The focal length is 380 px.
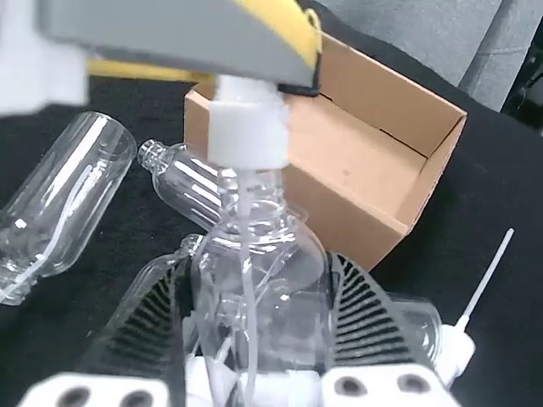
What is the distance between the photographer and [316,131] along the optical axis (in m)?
0.31

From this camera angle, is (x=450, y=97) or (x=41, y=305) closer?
(x=41, y=305)

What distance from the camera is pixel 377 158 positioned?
1.016 ft

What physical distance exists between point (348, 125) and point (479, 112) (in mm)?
155

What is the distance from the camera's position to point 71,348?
0.621 feet

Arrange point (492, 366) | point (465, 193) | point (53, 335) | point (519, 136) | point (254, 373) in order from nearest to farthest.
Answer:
point (254, 373) < point (53, 335) < point (492, 366) < point (465, 193) < point (519, 136)

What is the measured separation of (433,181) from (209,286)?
18.5 cm

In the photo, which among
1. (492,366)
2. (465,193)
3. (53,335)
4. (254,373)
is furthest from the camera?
(465,193)

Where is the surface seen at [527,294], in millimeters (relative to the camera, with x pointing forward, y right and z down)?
(261, 176, 65)

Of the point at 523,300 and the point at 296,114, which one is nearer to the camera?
the point at 523,300

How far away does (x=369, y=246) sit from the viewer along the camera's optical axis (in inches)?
8.72

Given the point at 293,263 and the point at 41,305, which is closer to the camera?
the point at 293,263

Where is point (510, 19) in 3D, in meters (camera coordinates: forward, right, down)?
(0.461, 0.292, -0.215)

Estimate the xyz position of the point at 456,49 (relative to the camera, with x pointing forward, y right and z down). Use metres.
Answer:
(0.488, 0.240, -0.188)

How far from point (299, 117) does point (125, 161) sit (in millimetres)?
147

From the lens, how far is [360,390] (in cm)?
7.3

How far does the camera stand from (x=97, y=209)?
0.714 feet

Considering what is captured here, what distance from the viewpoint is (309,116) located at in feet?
1.06

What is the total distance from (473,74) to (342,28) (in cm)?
20.9

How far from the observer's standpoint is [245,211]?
0.334 ft

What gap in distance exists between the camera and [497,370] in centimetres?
22.4

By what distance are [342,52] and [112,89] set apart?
0.610 feet

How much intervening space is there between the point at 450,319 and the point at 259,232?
0.623 feet
